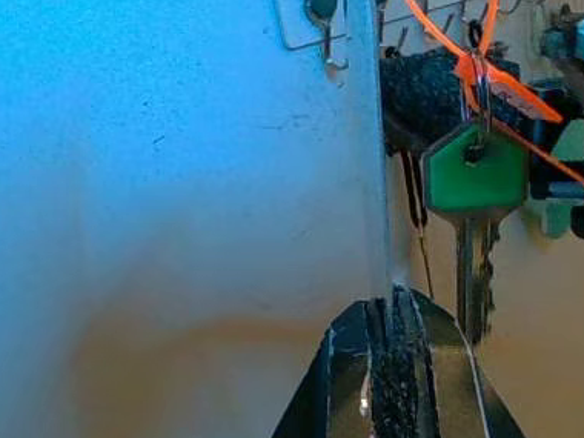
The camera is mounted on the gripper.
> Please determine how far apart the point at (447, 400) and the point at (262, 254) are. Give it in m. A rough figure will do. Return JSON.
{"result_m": 0.23}
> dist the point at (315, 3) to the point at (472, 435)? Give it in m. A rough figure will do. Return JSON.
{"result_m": 0.27}
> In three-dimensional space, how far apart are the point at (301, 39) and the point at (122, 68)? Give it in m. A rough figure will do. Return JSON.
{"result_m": 0.10}
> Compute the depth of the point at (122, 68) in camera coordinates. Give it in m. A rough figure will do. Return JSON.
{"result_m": 0.25}
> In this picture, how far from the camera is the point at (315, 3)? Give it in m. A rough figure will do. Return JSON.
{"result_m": 0.31}
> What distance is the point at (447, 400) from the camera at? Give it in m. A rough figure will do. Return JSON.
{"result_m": 0.08}
